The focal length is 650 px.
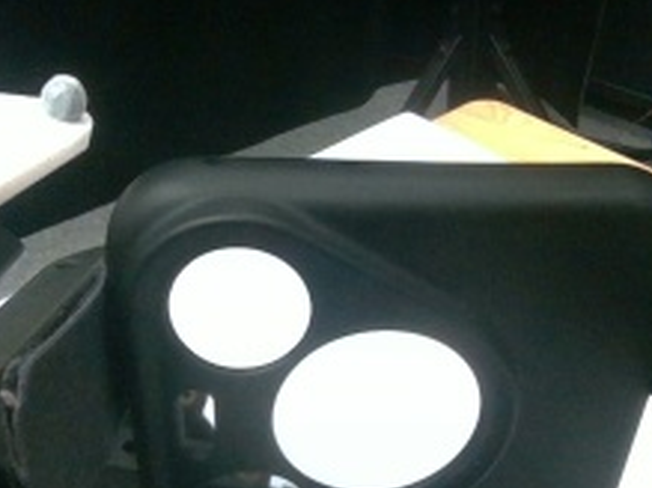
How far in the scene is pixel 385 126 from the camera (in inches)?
20.89

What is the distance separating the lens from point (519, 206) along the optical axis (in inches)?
3.20

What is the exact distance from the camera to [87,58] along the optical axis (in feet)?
3.62

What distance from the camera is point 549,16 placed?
1377 mm

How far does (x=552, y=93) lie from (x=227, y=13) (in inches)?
29.35

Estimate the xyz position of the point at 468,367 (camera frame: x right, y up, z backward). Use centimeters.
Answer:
(1.9, -1.7, -8.8)

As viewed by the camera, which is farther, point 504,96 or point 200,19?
point 504,96

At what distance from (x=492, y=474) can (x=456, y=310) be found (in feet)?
0.09

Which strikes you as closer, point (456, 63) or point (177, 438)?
point (177, 438)

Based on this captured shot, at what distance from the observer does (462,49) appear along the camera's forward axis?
4.796ft

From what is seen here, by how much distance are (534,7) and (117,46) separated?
0.87 metres

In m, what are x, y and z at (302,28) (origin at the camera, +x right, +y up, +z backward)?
(-0.049, 0.448, -1.342)

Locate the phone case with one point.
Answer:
[397, 382]

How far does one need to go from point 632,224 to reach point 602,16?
1.54m

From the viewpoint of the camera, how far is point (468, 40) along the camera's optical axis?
1.45 meters

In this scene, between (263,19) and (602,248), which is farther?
(263,19)

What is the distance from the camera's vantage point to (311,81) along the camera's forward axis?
1.43 metres

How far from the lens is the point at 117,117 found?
1198 mm
